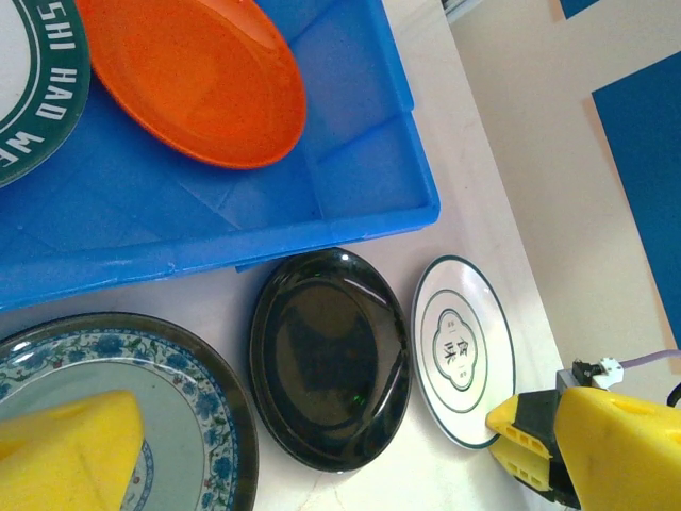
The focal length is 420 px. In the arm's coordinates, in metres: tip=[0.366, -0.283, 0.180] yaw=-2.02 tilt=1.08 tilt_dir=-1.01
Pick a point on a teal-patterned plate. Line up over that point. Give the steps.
Teal-patterned plate: at (160, 373)
Where the gripper would land: (118, 421)
Gap right in the picture ~ 0.014 m
Gap up in the picture ~ 0.023 m
Picture right, in the arm's axes = (cos(yaw), sin(yaw)) = (cos(-2.02), sin(-2.02)) = (-0.434, -0.901)
Picture up, in the arm's axes = (-sin(yaw), cos(yaw)) = (0.901, -0.434)
Move = gap right * picture right + gap up * picture up = 0.014 * (-0.434, -0.901) + 0.023 * (0.901, -0.434) = (0.015, -0.023) m
Goal = tip + move = (0.366, -0.283) + (0.015, -0.023) = (0.381, -0.306) m
Distance to move = sqrt(0.015**2 + (-0.023)**2) = 0.027 m
Lined up already (within 0.02 m)? 0.027 >= 0.02, so no
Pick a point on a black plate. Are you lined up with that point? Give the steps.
Black plate: at (330, 357)
Where the gripper would land: (118, 421)
Gap right in the picture ~ 0.130 m
Gap up in the picture ~ 0.044 m
Picture right, in the arm's axes = (cos(yaw), sin(yaw)) = (cos(-2.02), sin(-2.02)) = (-0.434, -0.901)
Picture up, in the arm's axes = (-sin(yaw), cos(yaw)) = (0.901, -0.434)
Move = gap right * picture right + gap up * picture up = 0.130 * (-0.434, -0.901) + 0.044 * (0.901, -0.434) = (-0.017, -0.136) m
Goal = tip + move = (0.366, -0.283) + (-0.017, -0.136) = (0.349, -0.419) m
Distance to move = sqrt((-0.017)**2 + (-0.136)**2) = 0.137 m
Lined up (within 0.02 m)? 0.137 >= 0.02, so no
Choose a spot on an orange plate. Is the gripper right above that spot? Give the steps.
Orange plate: at (192, 80)
Where the gripper would land: (118, 421)
Gap right in the picture ~ 0.002 m
Gap up in the picture ~ 0.204 m
Picture right, in the arm's axes = (cos(yaw), sin(yaw)) = (cos(-2.02), sin(-2.02)) = (-0.434, -0.901)
Picture up, in the arm's axes = (-sin(yaw), cos(yaw)) = (0.901, -0.434)
Move = gap right * picture right + gap up * picture up = 0.002 * (-0.434, -0.901) + 0.204 * (0.901, -0.434) = (0.183, -0.090) m
Goal = tip + move = (0.366, -0.283) + (0.183, -0.090) = (0.549, -0.373) m
Distance to move = sqrt(0.183**2 + (-0.090)**2) = 0.204 m
Lined up (within 0.02 m)? 0.204 >= 0.02, so no
